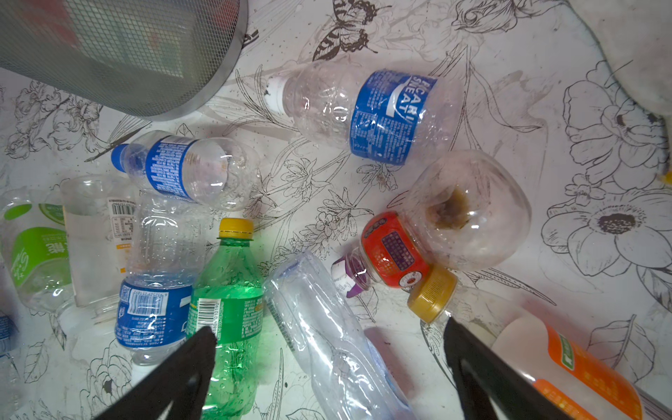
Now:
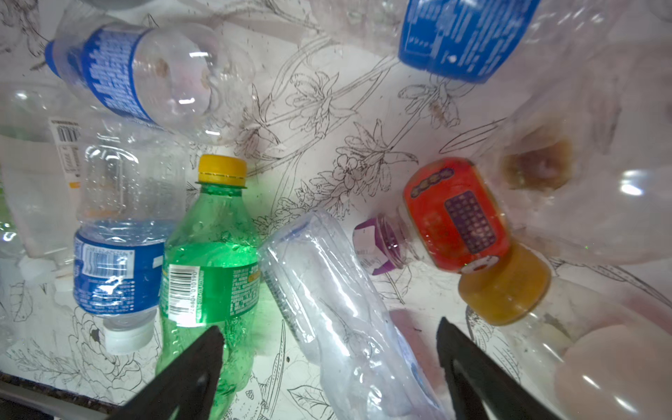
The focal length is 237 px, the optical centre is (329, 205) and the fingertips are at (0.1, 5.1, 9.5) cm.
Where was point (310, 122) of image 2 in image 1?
[299, 191]
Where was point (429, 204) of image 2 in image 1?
[374, 241]
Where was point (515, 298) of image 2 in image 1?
[435, 300]
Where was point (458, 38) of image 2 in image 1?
[379, 145]
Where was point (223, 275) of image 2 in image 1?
[238, 305]
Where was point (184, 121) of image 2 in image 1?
[212, 197]
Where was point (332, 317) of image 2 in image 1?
[321, 339]
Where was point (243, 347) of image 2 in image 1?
[248, 378]
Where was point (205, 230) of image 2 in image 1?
[224, 272]
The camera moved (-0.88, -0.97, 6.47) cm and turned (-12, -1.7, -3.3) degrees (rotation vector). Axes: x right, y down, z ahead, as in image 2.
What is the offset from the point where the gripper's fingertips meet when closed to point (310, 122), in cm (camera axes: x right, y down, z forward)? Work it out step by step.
In image 1: (299, 191)
Lens distortion: small, but non-square pixels can throw off triangulation
Depth ≈ 17.0 cm
Right of the camera ≈ -1.4 cm
Down from the camera ≈ -5.6 cm
From the fingertips = (right, down, depth) − fingertips = (-1.4, -5.6, 17.0) − (0.1, 5.1, 9.5) = (-1.5, -10.7, 7.5) cm
Would the fingertips close on that exact spot? no
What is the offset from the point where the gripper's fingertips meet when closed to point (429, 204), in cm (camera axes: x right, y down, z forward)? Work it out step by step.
In image 1: (374, 241)
Lens distortion: small
With the camera's turn undone = (374, 241) rotated by (12, 1.7, 3.3) degrees = (380, 194)
Disparity in x = 380 − 429 = -49 px
Pixels from centre = 380 − 329 = 51 px
Depth = (focal length × move right − pixels from centre × move ahead) / disparity = (237 × (-0.88) − 51 × 6.47) / (-49) = (-208.56 − 329.97) / (-49) = -538.53 / (-49) = 11.0 cm
Right of the camera = (x − centre x) × depth / focal length = (429 − 329) × 11.0 / 237 = 4.6 cm
Down from the camera = (y − centre y) × depth / focal length = (204 − 205) × 11.0 / 237 = 0.0 cm
From the fingertips = (right, down, depth) − fingertips = (4.6, 0.0, 11.0) − (0.1, 5.1, 9.5) = (4.5, -5.1, 1.5) cm
Would the fingertips close on that exact spot? no
